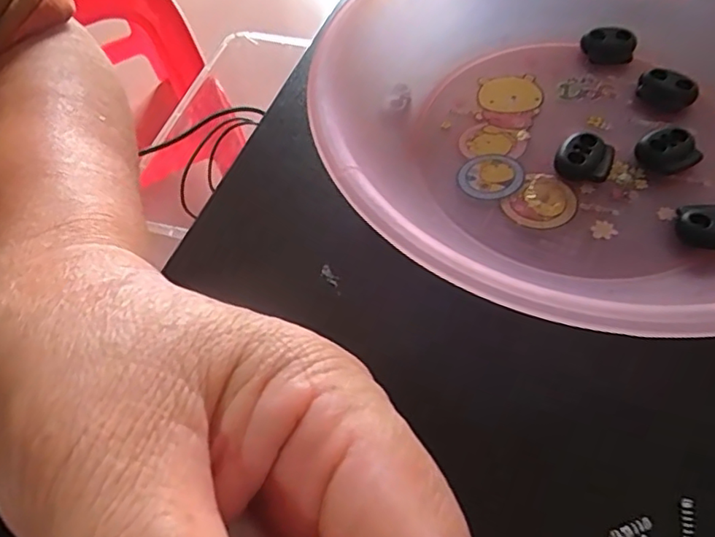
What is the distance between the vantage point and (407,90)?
24.1 centimetres

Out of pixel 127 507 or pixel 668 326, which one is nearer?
pixel 127 507

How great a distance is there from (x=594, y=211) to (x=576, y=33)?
97 millimetres

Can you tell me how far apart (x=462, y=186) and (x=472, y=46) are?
8.0 centimetres

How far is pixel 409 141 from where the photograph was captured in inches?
8.99

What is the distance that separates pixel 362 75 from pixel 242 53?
0.54m

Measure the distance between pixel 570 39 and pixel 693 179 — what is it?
0.285 ft

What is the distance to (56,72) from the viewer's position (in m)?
0.22

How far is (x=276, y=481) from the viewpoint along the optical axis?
96mm

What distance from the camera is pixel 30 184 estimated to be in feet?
0.53

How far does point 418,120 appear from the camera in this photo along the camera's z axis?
23.6 centimetres

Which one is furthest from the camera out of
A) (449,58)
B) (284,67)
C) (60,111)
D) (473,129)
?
(284,67)

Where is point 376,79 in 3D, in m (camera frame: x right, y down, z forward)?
(0.008, -0.076, 0.235)

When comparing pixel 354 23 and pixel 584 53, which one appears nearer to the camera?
pixel 354 23

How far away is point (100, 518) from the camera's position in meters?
0.08

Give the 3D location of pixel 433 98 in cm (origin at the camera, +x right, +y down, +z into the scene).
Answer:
(3.1, -7.0, 24.2)

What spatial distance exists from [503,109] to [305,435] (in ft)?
0.59

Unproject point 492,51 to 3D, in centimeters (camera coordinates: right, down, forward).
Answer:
(5.9, -9.5, 25.4)

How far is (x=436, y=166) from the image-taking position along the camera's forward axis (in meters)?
0.22

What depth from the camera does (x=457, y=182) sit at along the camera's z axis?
215mm

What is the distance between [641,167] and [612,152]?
0.039 feet

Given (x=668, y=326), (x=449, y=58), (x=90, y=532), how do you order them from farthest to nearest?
(x=449, y=58)
(x=668, y=326)
(x=90, y=532)

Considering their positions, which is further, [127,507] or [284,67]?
[284,67]
